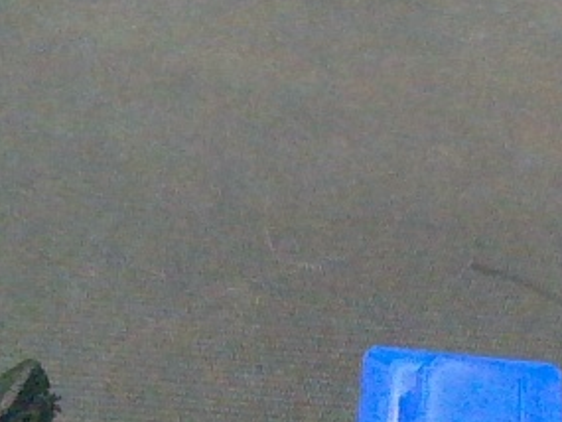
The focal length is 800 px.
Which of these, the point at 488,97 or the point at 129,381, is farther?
the point at 488,97

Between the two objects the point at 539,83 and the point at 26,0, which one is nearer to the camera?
the point at 539,83

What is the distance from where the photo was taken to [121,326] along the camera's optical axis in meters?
0.280

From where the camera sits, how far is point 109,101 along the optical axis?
370mm

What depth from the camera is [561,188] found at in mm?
318

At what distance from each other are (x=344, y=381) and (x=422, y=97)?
0.515 feet

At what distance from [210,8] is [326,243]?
17.9 centimetres

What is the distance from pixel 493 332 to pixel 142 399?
0.120 metres

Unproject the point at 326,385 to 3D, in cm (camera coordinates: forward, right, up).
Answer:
(25.9, 1.5, -5.7)

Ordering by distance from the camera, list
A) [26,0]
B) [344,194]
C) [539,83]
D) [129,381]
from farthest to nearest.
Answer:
[26,0] → [539,83] → [344,194] → [129,381]

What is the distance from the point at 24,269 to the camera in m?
0.301

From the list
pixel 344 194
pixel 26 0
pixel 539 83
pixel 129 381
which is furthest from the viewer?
pixel 26 0

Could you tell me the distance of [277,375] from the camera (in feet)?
0.860

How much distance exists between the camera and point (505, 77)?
374 millimetres

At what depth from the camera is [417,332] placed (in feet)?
0.891

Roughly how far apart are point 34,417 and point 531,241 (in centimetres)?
23.6

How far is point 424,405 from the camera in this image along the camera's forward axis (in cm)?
15.3

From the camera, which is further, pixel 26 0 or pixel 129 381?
pixel 26 0

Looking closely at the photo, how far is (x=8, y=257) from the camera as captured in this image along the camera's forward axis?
1.001 ft

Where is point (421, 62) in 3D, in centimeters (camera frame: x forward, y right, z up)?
(38.4, 6.8, 7.2)

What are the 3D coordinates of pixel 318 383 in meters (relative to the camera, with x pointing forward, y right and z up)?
(0.259, 0.012, -0.057)

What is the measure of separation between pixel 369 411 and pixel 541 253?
14.5 cm

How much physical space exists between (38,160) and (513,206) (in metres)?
0.198
